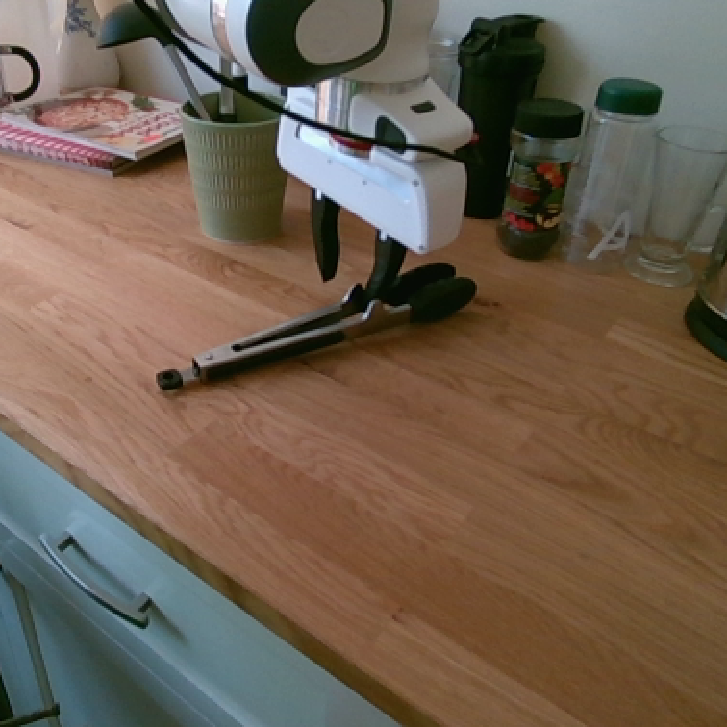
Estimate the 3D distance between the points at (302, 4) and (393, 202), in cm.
18.5
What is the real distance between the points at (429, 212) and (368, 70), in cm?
11.4
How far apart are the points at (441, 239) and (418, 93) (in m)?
0.11
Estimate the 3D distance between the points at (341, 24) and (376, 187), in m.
0.15
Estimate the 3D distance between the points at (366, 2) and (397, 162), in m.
0.12
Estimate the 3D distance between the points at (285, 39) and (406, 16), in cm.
10.7
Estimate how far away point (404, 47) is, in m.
0.55
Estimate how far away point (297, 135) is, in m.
0.68
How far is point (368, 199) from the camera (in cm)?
62.8
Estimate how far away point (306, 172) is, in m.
0.69
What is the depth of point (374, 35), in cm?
51.4
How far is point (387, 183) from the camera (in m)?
0.61
